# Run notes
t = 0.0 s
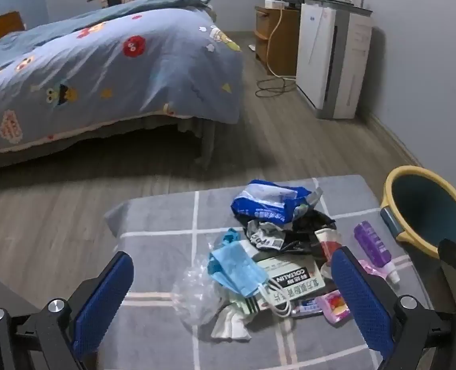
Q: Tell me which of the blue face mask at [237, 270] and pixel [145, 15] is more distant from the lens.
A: Pixel [145, 15]
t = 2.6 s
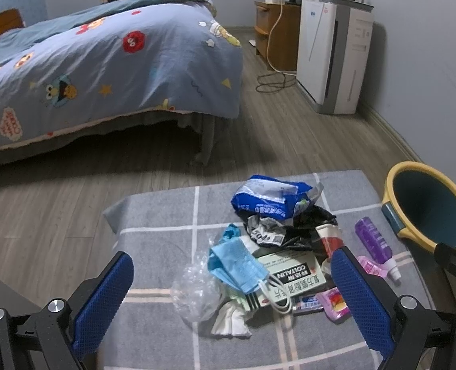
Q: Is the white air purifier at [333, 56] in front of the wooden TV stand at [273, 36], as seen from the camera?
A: Yep
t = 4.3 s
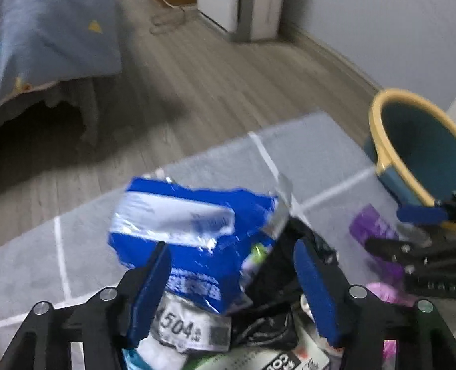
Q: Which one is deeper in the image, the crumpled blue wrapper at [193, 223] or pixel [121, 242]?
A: Pixel [121, 242]
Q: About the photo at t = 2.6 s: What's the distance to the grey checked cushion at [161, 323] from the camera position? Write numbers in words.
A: Three hundred two millimetres
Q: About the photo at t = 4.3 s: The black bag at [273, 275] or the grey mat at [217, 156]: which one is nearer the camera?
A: The black bag
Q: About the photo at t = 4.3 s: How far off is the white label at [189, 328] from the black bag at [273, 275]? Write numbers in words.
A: Sixty-seven millimetres
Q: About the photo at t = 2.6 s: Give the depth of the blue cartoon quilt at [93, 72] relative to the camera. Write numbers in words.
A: Six hundred seventy-one millimetres
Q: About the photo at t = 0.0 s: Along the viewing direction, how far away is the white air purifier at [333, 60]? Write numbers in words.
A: Nine hundred thirty-nine millimetres
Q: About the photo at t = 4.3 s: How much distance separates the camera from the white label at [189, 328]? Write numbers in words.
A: One hundred forty millimetres
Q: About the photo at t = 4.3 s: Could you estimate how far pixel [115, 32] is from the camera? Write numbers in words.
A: Four hundred twenty-two millimetres
